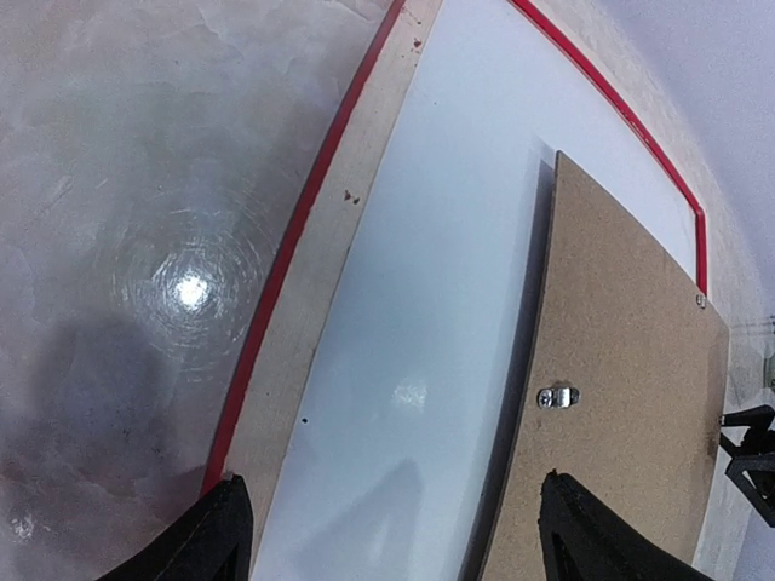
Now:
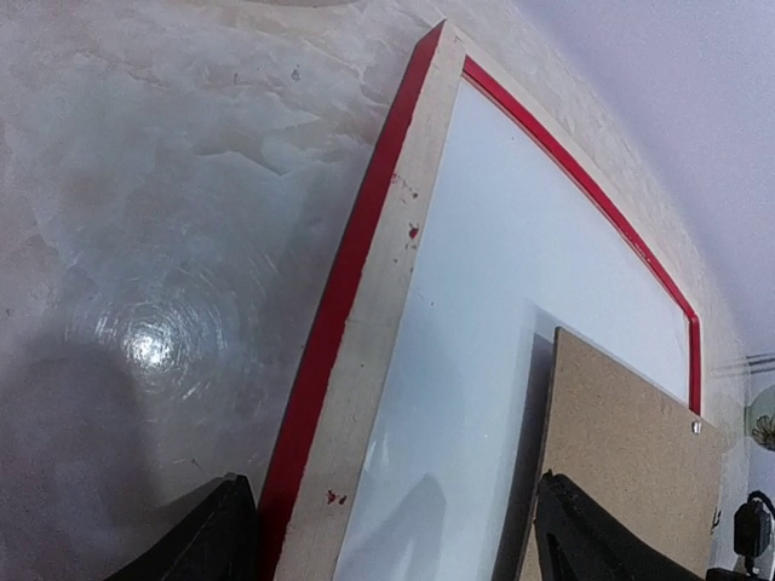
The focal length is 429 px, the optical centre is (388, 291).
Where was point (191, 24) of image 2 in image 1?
out of view
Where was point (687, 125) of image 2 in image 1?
[704, 62]
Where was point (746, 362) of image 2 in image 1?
[770, 321]
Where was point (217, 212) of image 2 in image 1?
[326, 31]
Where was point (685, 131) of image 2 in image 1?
[703, 68]
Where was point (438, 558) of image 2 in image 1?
[476, 307]
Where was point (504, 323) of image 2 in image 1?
[529, 149]
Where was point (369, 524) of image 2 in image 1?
[423, 252]
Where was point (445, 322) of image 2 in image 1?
[482, 130]
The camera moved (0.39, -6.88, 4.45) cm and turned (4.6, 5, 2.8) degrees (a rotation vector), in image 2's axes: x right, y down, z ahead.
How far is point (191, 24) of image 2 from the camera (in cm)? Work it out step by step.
Same point in image 1: out of view, so can't triangulate
Depth by eye ≈ 11.3 cm
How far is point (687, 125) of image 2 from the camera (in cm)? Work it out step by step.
Same point in image 1: (704, 62)
Lens distortion: too large to triangulate
Depth by eye ≈ 31.9 cm
